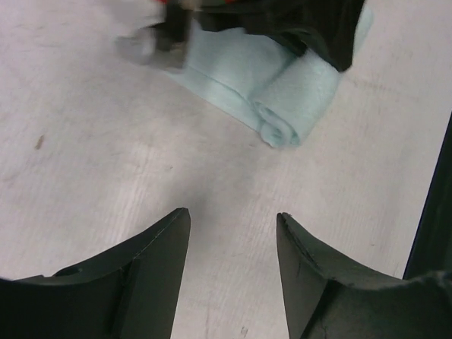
Q1. In the direction the gripper is pointing, how far off is the towel near (277, 92), in mm? Number only.
A1. 131

Q2. Which way is the towel near (277, 92) from the fingertips, left or right, and how far, in mm?
A2. right: 32

